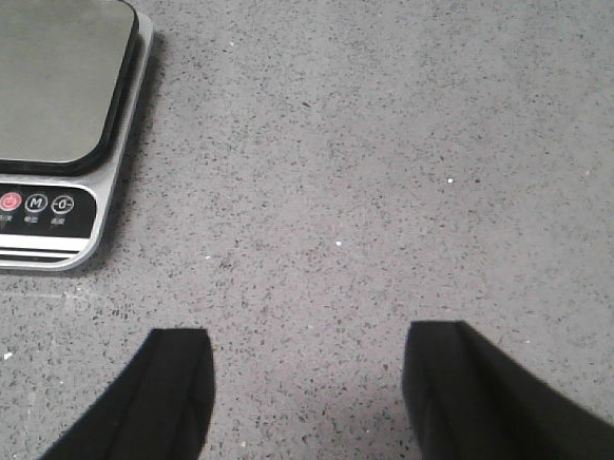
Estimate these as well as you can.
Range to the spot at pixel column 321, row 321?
Estimated at 0.285 metres.

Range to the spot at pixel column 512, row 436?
Estimated at 0.084 metres.

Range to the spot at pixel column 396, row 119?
Estimated at 0.362 metres.

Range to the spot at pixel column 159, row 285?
Estimated at 0.290 metres.

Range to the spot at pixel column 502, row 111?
Estimated at 0.371 metres.

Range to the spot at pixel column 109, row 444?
Estimated at 0.076 metres.

